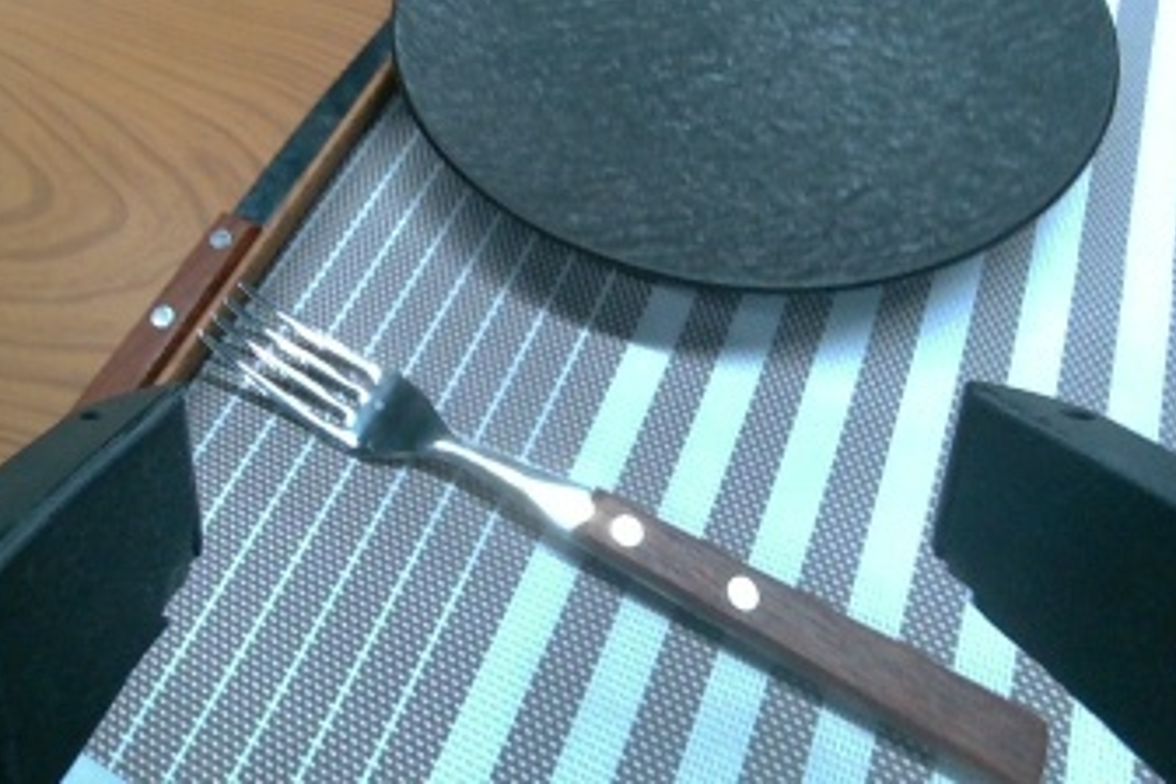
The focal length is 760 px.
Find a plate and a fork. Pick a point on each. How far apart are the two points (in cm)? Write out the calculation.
Plate: at (757, 92), depth ≈ 22.8 cm
Fork: at (593, 530), depth ≈ 17.2 cm
Offset across the image ≈ 13.2 cm
Depth offset = 22.8 - 17.2 = 5.6 cm
Total distance = √(offset across the image² + depth offset²) = √(13.2² + 5.6²) = 14.3 cm
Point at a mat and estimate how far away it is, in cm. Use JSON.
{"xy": [663, 379], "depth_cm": 19.7}
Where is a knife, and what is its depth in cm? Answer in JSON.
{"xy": [197, 288], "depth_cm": 20.3}
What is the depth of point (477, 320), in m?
0.208
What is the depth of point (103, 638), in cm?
7.3
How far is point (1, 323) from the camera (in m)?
0.214
